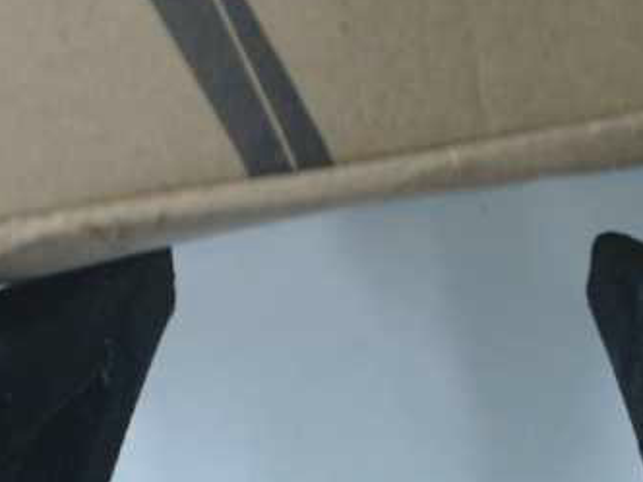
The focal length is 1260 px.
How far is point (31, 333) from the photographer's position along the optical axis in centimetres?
11.2

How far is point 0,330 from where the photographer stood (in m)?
0.11

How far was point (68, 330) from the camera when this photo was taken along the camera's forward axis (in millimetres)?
121

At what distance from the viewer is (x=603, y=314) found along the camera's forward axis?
149 mm

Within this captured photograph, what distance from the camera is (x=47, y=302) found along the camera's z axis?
120 millimetres

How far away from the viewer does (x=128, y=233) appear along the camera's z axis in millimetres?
110
